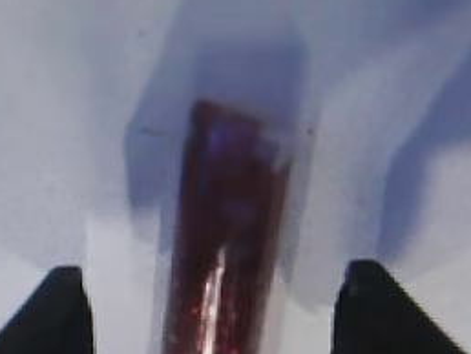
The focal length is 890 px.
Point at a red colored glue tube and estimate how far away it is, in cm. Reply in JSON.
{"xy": [234, 159], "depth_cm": 11.3}
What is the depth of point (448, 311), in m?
0.130
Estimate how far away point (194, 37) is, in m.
0.116
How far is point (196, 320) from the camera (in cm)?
12.4
